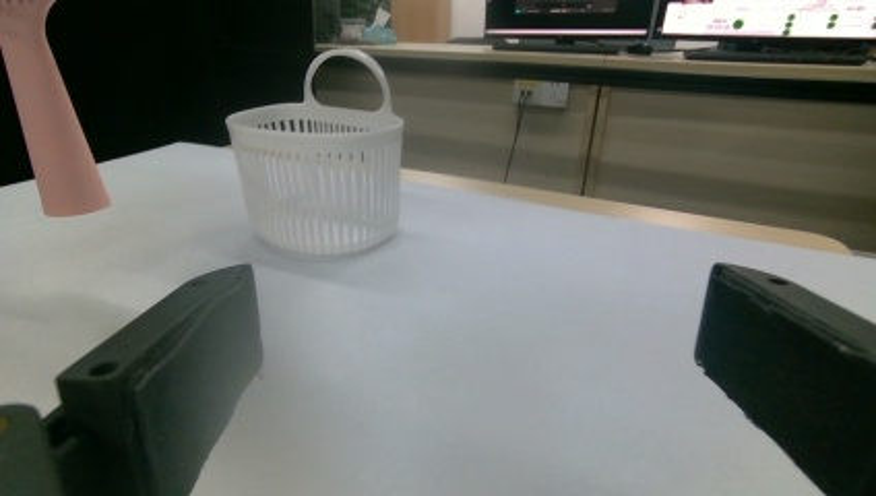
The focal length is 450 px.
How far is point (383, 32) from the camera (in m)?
1.96
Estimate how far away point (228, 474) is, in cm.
18.0
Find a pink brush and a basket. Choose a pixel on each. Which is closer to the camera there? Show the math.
Pink brush: pixel (75, 195), depth: about 24.0 cm
Basket: pixel (317, 151), depth: about 29.8 cm
Compare the depths: 24.0 < 29.8
Closer to the camera: pink brush
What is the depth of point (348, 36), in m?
2.07
